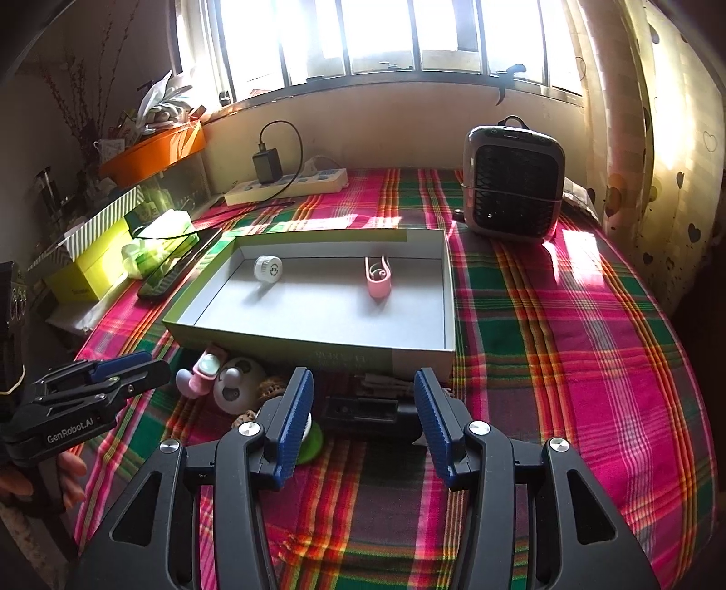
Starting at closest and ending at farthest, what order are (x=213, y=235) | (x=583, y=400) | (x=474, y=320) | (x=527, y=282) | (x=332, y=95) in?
(x=583, y=400) → (x=474, y=320) → (x=527, y=282) → (x=213, y=235) → (x=332, y=95)

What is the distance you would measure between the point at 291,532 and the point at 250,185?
1.907 ft

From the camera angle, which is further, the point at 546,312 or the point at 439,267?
the point at 439,267

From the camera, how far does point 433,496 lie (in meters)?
0.125

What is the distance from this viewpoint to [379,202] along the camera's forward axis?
408mm

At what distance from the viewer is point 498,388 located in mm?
168

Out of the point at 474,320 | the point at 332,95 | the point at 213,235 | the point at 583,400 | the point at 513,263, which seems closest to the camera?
the point at 583,400

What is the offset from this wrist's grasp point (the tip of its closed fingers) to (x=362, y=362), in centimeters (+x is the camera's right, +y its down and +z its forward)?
(0.0, 0.0, 4.6)

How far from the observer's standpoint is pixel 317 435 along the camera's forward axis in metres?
0.155

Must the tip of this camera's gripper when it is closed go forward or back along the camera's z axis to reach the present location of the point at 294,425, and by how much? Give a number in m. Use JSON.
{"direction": "back", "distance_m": 0.044}

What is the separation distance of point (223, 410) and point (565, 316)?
288mm

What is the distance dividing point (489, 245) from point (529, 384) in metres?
0.179

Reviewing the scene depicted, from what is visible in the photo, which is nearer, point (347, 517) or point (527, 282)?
point (347, 517)

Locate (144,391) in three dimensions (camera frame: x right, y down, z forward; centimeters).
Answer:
(-14.3, 5.7, 13.7)

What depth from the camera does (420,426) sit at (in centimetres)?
14.0

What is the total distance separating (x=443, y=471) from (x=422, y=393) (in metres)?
0.037

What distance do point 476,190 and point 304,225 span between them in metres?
0.229

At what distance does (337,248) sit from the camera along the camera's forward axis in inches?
11.46

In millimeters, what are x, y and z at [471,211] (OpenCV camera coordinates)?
(125, -106, 287)

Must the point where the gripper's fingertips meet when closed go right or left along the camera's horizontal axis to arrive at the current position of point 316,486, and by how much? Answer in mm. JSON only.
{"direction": "left", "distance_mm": 27}

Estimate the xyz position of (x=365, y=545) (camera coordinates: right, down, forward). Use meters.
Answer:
(0.003, 0.128, 0.107)

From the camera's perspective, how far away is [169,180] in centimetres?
45.7

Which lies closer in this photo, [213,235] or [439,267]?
[439,267]

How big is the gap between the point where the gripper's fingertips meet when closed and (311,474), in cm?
7.2

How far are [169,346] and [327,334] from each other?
168 millimetres

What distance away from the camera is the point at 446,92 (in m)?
0.409

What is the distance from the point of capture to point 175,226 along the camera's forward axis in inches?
14.83
